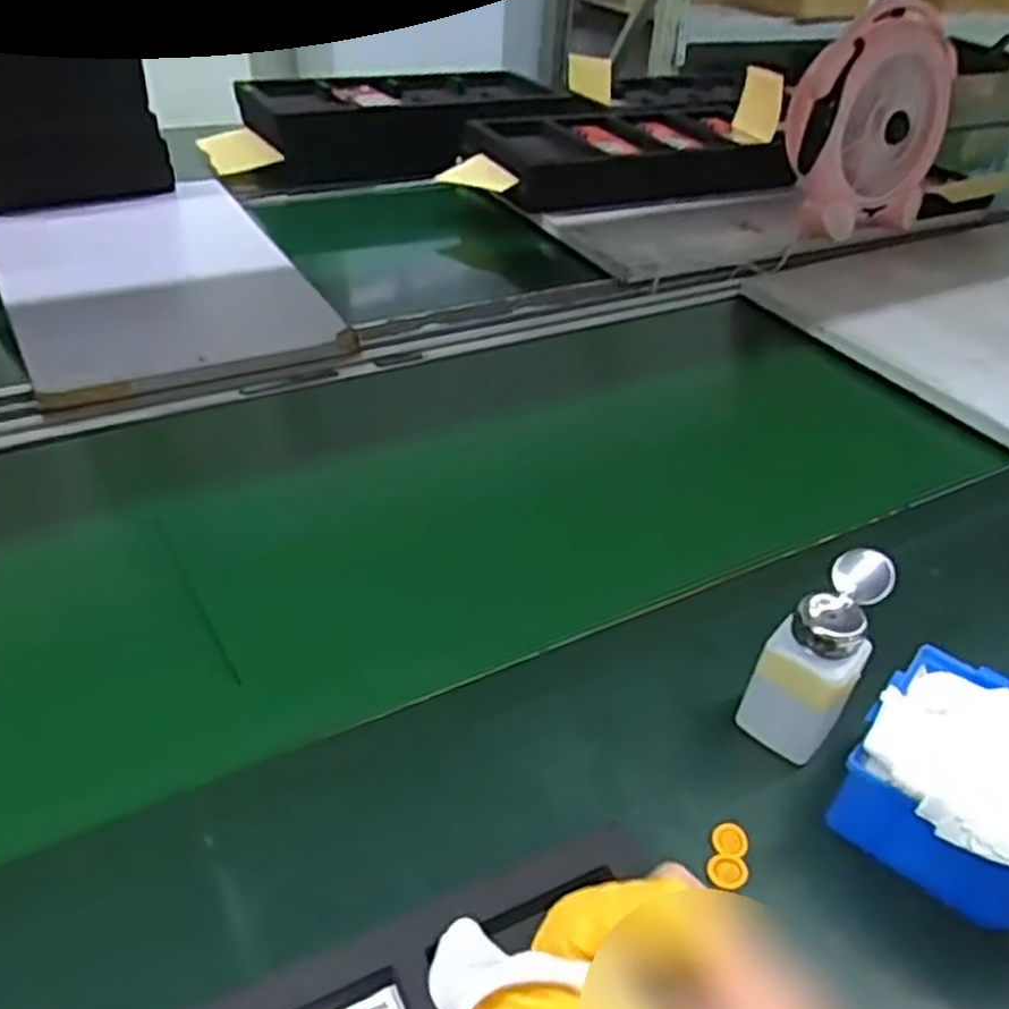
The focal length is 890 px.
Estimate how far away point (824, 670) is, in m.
0.514
